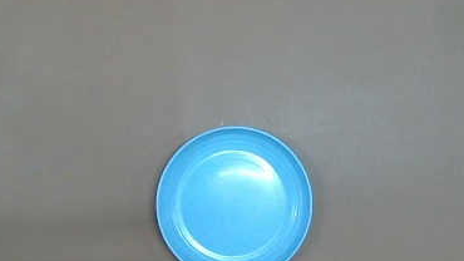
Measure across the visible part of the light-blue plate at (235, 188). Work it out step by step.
Actual size ≈ 19.5 cm
Edge pixels: (157, 204), (311, 204)
Size in the image = 311 - 157 = 154 px
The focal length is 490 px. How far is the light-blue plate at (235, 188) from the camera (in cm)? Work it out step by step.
Distance = focal length * actual size / size in the image = 490 * 19.5 / 154 = 62.0 cm
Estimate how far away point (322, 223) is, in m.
0.641
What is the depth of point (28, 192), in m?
0.626
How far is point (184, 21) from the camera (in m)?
0.624
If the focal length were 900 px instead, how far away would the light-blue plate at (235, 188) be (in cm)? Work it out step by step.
Distance = focal length * actual size / size in the image = 900 * 19.5 / 154 = 114.0 cm
